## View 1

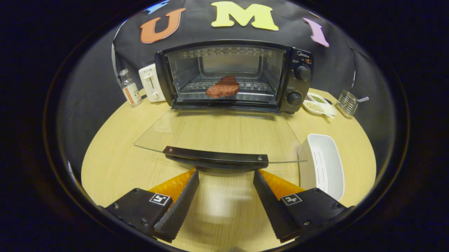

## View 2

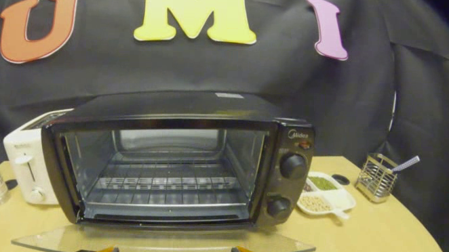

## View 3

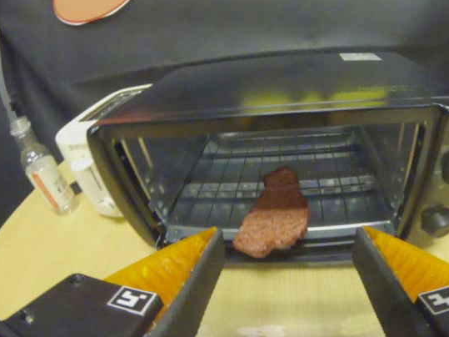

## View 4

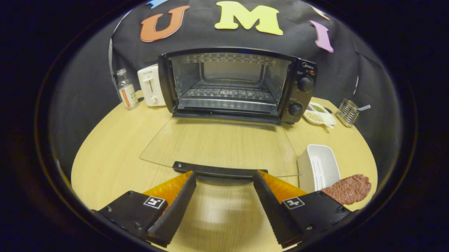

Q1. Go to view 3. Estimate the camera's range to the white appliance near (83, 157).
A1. Approximately 30.8 cm

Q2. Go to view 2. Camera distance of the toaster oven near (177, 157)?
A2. Approximately 44.4 cm

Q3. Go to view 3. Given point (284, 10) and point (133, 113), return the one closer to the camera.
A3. Point (133, 113)

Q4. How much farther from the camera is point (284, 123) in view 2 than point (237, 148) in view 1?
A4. 5.9 cm

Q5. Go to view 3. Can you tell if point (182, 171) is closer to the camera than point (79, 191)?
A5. Yep

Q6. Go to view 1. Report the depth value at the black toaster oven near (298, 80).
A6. Approximately 18.3 cm

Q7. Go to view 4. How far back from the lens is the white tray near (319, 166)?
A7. Approximately 16.6 cm

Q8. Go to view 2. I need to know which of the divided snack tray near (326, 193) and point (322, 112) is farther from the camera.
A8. Point (322, 112)

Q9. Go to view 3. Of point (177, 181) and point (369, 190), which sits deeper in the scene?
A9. Point (177, 181)

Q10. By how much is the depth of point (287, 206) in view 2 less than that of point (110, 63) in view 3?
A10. 25.0 cm

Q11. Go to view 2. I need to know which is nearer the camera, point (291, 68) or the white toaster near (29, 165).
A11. The white toaster near (29, 165)

